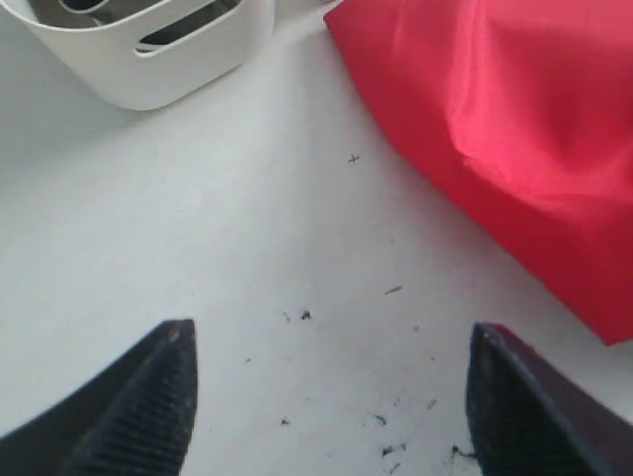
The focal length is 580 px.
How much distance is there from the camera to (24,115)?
1.473ft

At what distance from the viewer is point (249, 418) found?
0.42 metres

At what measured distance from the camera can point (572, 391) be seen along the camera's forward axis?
3.58 inches

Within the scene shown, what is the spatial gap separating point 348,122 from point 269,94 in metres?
0.07

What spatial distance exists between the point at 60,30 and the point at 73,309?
0.664 ft

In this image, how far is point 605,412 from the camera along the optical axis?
0.09 meters

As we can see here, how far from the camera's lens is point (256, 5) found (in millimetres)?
380

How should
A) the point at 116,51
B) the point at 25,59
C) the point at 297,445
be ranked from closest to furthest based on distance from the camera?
the point at 116,51
the point at 297,445
the point at 25,59

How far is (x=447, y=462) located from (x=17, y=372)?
306 millimetres

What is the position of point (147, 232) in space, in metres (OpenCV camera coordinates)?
(-0.125, -0.004, 0.437)

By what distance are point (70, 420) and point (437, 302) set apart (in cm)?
37.7

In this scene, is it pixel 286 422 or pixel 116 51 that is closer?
pixel 116 51

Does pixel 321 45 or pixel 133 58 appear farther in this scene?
pixel 321 45

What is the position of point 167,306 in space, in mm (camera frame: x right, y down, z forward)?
(-108, 49, 429)

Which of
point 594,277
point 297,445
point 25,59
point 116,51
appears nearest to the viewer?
point 116,51

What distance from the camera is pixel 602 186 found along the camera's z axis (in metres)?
0.41

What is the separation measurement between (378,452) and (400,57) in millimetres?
281

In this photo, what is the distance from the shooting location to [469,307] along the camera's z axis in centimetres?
43.7

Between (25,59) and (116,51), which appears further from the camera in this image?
(25,59)

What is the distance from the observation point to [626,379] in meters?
0.43

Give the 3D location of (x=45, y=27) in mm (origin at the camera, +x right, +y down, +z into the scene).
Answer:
(-142, -111, 308)

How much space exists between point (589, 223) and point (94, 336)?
34.2 centimetres

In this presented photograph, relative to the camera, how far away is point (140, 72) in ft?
1.24
